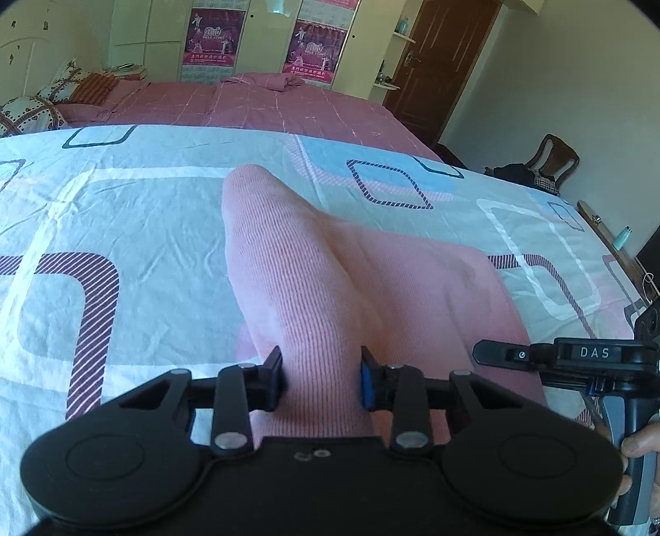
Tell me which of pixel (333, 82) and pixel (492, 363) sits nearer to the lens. Pixel (492, 363).
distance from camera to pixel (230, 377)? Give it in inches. 3.5 in.
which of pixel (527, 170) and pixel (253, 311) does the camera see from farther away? Pixel (527, 170).
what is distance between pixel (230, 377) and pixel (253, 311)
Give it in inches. 2.8 in.
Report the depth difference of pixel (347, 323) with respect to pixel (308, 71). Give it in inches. -70.0 in.
